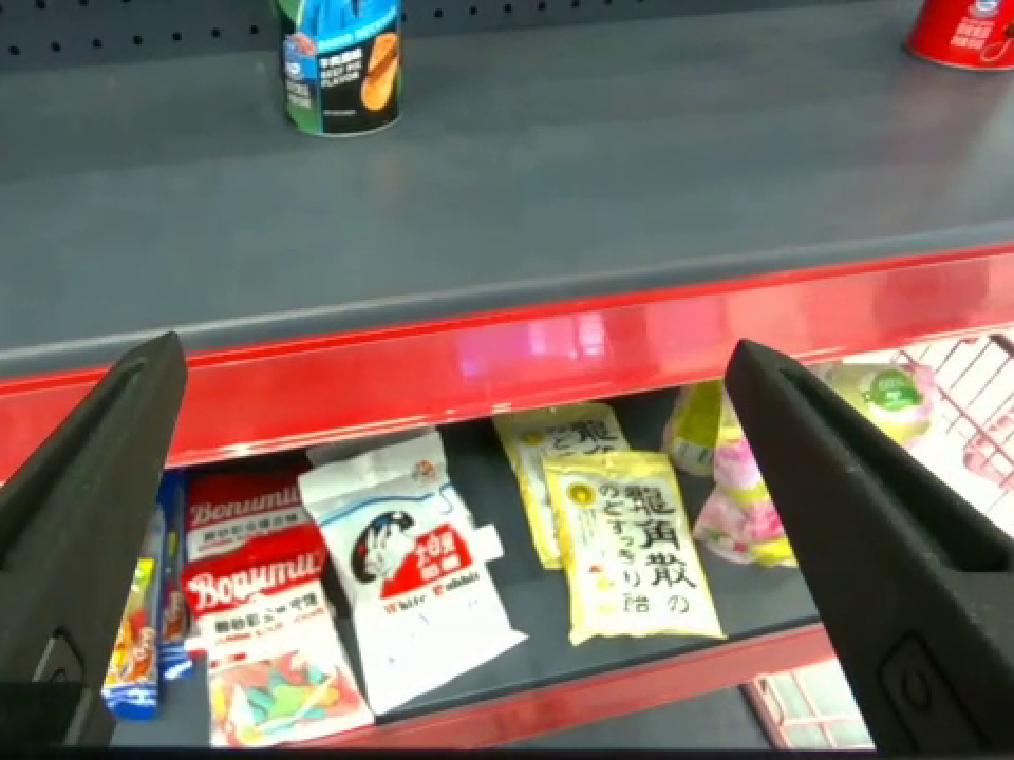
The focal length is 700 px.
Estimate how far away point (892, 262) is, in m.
0.285
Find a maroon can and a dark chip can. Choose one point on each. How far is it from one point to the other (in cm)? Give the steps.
Maroon can: at (981, 34), depth ≈ 41.7 cm
Dark chip can: at (341, 32), depth ≈ 32.9 cm
Offset in the image plane ≈ 37.8 cm
Depth offset = 41.7 - 32.9 = 8.8 cm
Straight-line distance = √(offset in the image plane² + depth offset²) = √(37.8² + 8.8²) = 38.8 cm
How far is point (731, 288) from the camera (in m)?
0.275
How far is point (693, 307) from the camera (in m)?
0.273
